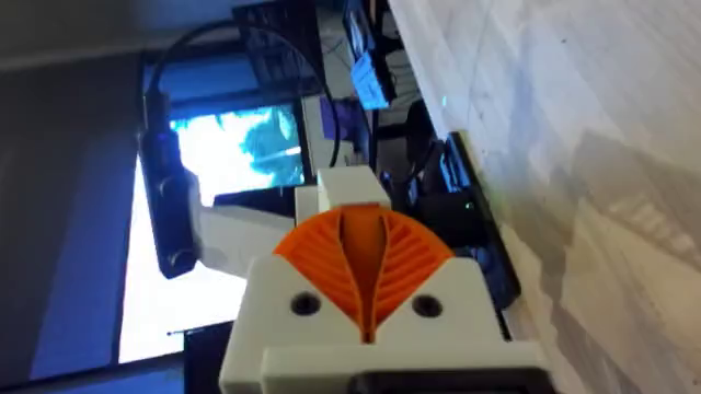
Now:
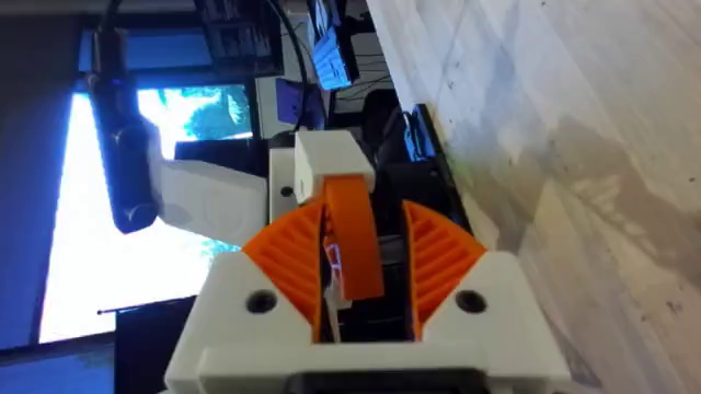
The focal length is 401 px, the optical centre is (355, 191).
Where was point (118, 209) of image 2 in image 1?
[162, 256]
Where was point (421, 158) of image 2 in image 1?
[457, 188]
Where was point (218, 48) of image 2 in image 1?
[264, 73]
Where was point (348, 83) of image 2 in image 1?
[386, 104]
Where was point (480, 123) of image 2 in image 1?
[509, 151]
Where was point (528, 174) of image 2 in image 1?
[563, 213]
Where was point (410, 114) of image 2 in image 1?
[444, 143]
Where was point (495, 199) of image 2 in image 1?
[532, 234]
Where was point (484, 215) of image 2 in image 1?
[522, 248]
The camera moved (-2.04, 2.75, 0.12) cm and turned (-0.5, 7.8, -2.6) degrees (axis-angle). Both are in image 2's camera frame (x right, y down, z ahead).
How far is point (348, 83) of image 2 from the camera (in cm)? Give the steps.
Match in image 1: (386, 104)
Lens distortion: small
Corrected for the turn = (386, 104) rotated by (0.5, -7.8, 2.6) degrees = (335, 101)
Disparity in y = 101 - 83 = 18 px
Pixels from centre = 101 - 191 = -90 px
Depth = (focal length * move down - pixels from centre * move ahead) / disparity = (401 * 2.75 - (-90) * 0.12) / 18 = (1102.75 - (-10.8)) / 18 = 1113.55 / 18 = 61.9 cm
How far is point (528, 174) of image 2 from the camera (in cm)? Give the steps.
Match in image 1: (563, 213)
Lens distortion: small
Corrected for the turn = (563, 213) rotated by (0.5, -7.8, 2.6) degrees = (497, 216)
Disparity in y = 216 - 174 = 42 px
Pixels from centre = 216 - 191 = 25 px
Depth = (focal length * move down - pixels from centre * move ahead) / disparity = (401 * 2.75 - 25 * 0.12) / 42 = (1102.75 - 3) / 42 = 1099.75 / 42 = 26.2 cm
